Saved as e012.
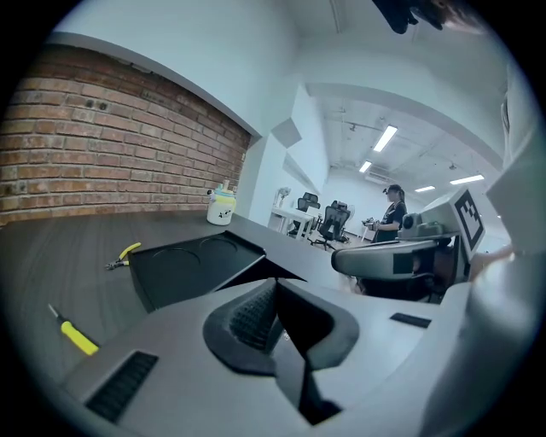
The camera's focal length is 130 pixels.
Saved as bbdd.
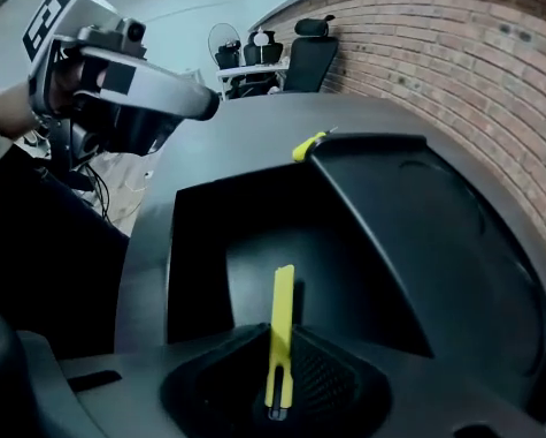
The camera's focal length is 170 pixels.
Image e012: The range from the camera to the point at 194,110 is 0.557 meters.
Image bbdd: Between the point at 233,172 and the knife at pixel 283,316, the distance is 0.205 meters.
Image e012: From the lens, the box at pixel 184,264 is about 0.179 meters away.
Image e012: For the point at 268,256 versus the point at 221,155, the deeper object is the point at 221,155.
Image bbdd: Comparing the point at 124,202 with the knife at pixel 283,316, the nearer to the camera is the knife at pixel 283,316.
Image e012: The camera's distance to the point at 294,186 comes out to 2.657 meters.
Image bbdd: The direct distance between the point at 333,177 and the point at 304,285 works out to 0.088 meters.
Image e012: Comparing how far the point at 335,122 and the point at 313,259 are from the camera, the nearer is the point at 313,259.
